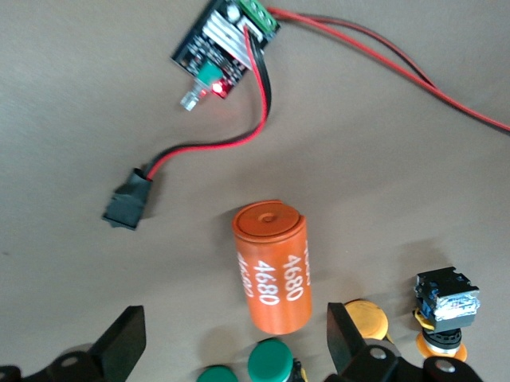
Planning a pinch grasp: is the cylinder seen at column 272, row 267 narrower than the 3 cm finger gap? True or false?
false
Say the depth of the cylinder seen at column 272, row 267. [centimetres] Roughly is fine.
About 18 cm from the camera.
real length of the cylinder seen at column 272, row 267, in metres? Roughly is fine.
0.09 m, roughly.
